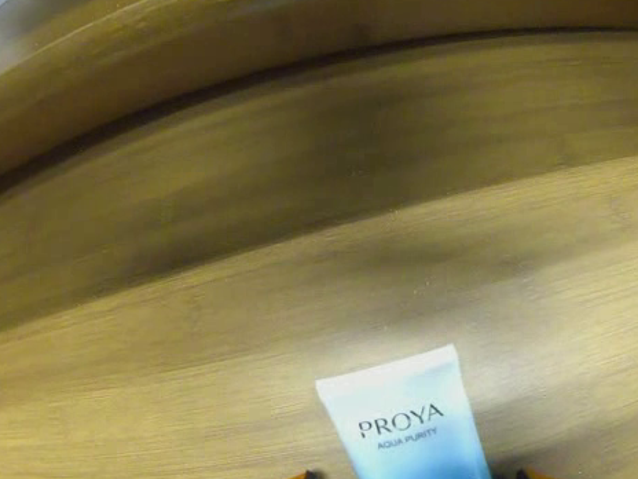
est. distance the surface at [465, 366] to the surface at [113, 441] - 153 mm.
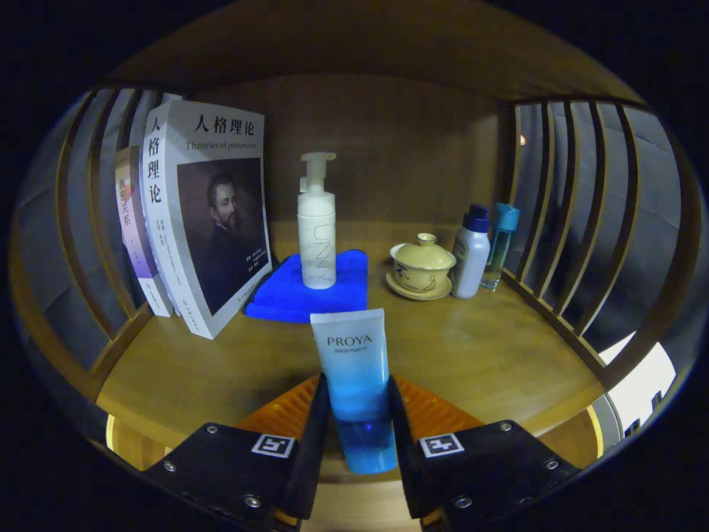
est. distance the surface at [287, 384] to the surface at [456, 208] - 367 mm.
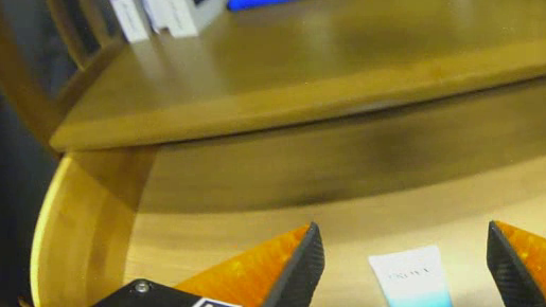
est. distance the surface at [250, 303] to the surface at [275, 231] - 187 mm.
